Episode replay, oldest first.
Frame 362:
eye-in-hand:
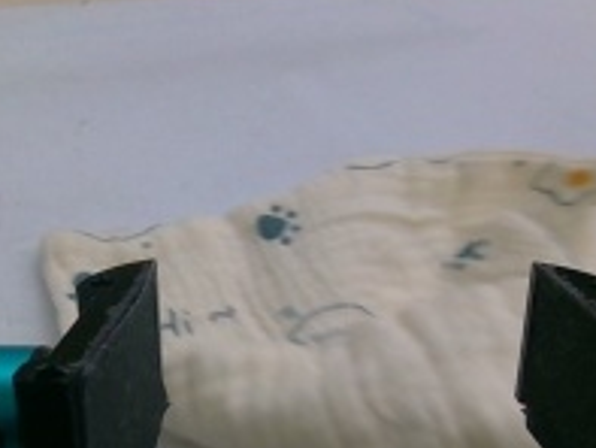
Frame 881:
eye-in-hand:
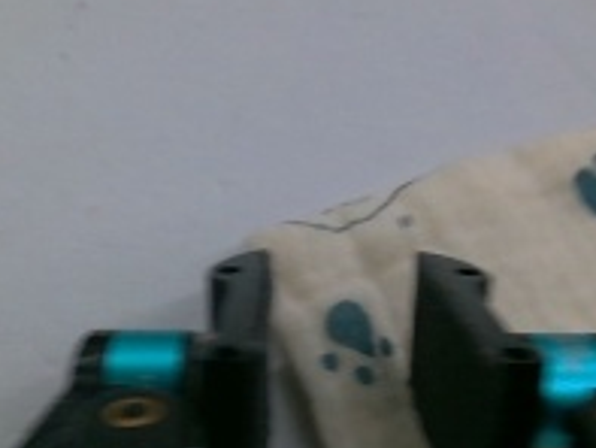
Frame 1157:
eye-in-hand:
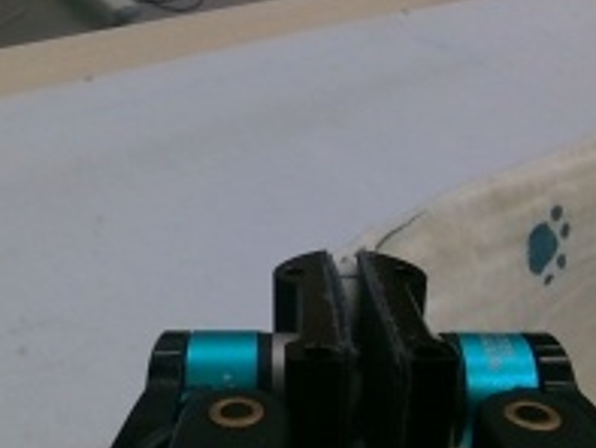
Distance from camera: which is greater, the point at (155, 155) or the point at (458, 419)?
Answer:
The point at (155, 155).
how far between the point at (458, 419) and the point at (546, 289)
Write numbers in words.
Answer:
Thirteen centimetres.
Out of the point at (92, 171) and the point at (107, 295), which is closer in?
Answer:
The point at (107, 295).
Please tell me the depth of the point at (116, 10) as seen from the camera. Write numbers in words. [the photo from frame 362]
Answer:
Thirty-two centimetres.
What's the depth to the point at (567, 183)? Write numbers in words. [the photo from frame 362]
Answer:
Twenty-five centimetres.
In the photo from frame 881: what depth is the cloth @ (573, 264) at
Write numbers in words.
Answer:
Twelve centimetres.
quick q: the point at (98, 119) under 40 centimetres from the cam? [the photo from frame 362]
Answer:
Yes.
